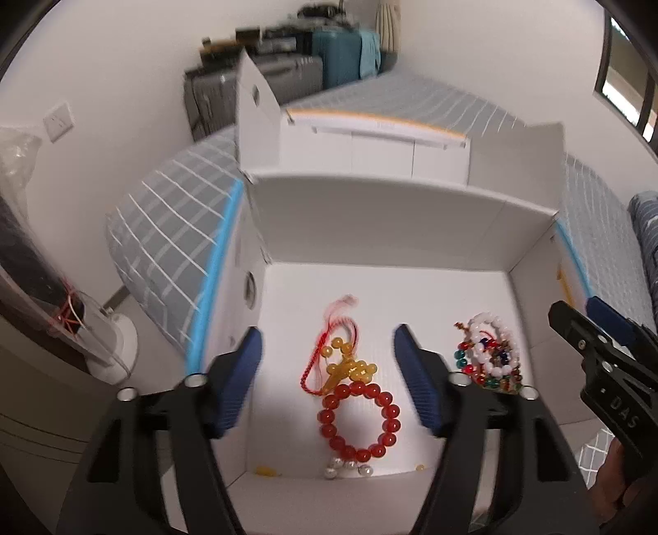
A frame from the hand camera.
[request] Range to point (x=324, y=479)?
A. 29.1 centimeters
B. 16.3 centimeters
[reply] B
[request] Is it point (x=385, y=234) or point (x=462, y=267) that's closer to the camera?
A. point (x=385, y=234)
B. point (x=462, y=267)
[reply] A
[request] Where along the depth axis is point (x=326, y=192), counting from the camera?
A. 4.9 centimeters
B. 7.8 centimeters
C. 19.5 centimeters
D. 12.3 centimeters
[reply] C
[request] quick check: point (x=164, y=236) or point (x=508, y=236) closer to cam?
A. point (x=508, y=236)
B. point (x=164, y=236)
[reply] A
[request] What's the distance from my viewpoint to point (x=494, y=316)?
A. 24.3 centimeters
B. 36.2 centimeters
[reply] A
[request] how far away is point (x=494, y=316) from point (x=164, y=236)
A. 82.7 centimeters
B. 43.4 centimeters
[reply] B
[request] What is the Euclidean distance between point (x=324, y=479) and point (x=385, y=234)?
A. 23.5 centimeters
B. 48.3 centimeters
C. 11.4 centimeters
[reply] A
